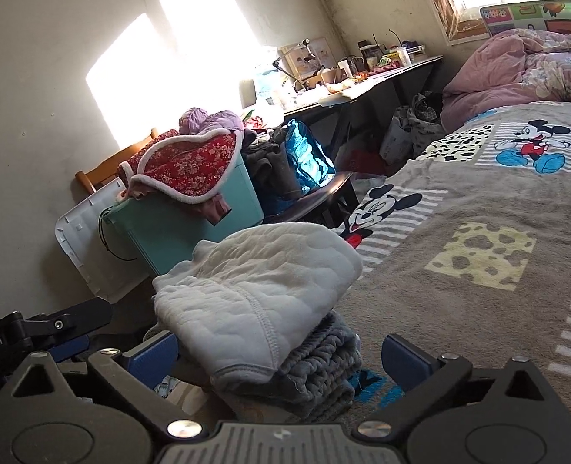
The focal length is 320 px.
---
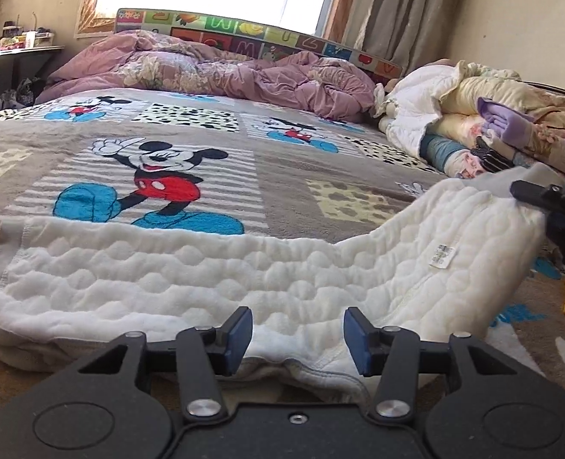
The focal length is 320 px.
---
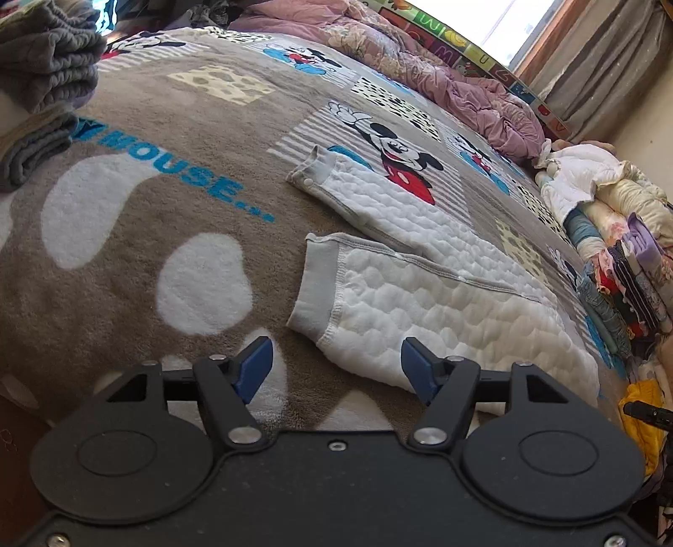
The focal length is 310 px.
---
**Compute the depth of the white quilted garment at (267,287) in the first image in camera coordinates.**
249 millimetres.

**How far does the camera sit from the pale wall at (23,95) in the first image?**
925 millimetres.

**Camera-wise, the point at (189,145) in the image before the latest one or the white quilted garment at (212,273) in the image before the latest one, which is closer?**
The white quilted garment at (212,273) in the image before the latest one.

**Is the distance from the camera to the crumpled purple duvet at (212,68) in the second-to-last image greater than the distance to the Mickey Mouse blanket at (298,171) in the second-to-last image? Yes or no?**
Yes.

